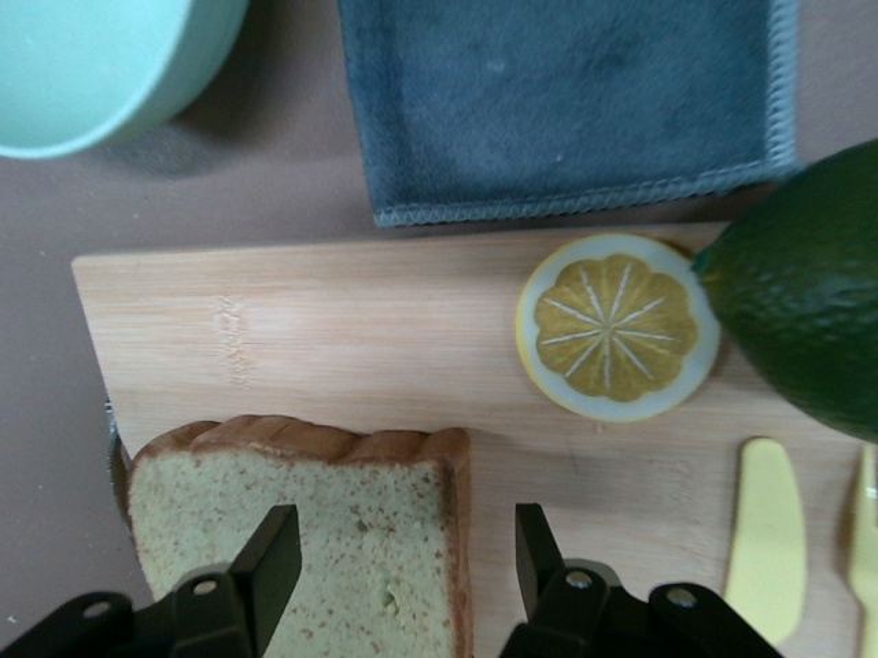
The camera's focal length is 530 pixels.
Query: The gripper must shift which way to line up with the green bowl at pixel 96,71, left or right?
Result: Left.
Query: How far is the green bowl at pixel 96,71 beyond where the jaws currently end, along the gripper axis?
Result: 2.7 cm.
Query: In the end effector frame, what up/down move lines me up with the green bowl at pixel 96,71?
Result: 14.3 cm up.
